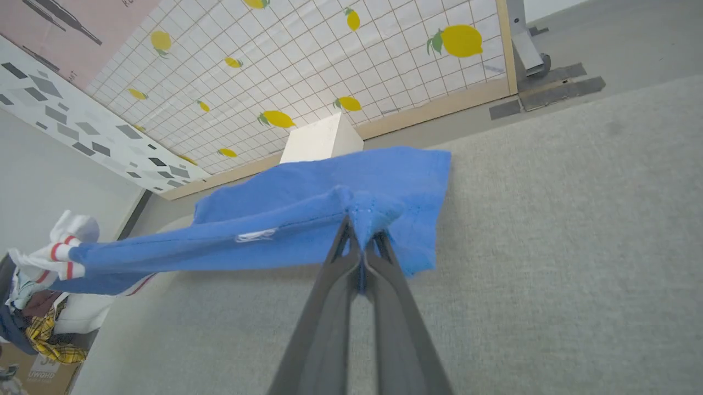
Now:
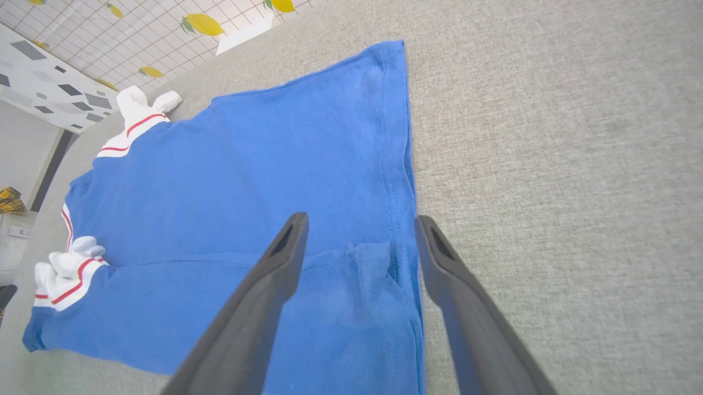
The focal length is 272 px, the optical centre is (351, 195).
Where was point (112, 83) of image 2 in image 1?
[193, 159]
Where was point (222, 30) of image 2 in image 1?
[293, 124]
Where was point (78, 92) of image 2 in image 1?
[163, 164]
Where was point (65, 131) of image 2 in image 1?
[146, 192]
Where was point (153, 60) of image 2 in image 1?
[230, 144]
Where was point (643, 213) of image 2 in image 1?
out of view
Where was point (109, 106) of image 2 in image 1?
[187, 176]
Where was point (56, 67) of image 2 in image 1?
[149, 145]
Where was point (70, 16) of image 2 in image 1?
[166, 108]
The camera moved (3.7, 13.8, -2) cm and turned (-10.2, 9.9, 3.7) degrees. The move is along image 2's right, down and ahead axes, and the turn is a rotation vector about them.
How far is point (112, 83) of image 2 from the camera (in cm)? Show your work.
Same point in image 1: (193, 159)
Lens distortion: too large to triangulate
Depth by eye ≈ 103.9 cm
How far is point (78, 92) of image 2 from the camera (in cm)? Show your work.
Same point in image 1: (163, 164)
Lens distortion: too large to triangulate
Depth by eye ≈ 108.2 cm
